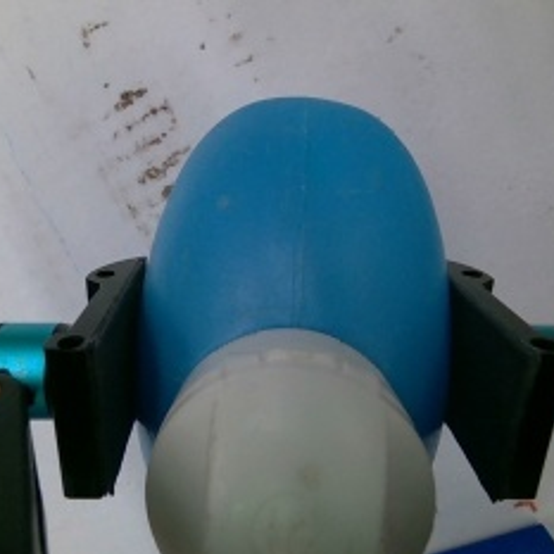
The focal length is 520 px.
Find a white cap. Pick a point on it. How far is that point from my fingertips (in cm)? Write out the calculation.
Where the fingertips would meet: at (281, 319), depth ≈ 11.4 cm
White cap: at (291, 479), depth ≈ 5.7 cm
Ahead = object depth - fingertip depth = 5.7 - 11.4 = -5.7 cm
Right of the fingertips ≈ -0.4 cm
Down from the fingertips ≈ 1.4 cm
Straight-line distance = sqrt(ahead^2 + right^2 + down^2) = sqrt((-5.7)^2 + (-0.4)^2 + 1.4^2) = 5.9 cm
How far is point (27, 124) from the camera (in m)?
0.241
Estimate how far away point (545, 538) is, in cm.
24.7
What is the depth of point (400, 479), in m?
0.061
